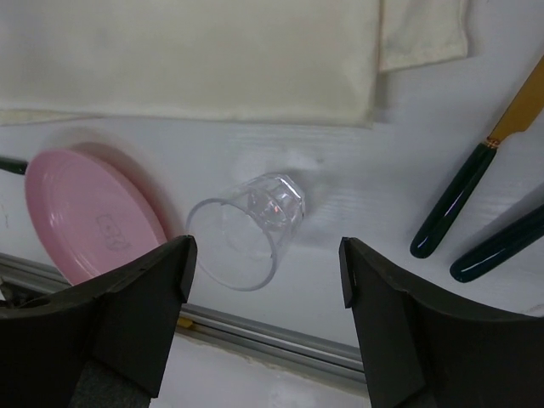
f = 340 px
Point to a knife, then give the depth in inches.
x=463, y=200, 7.6 inches
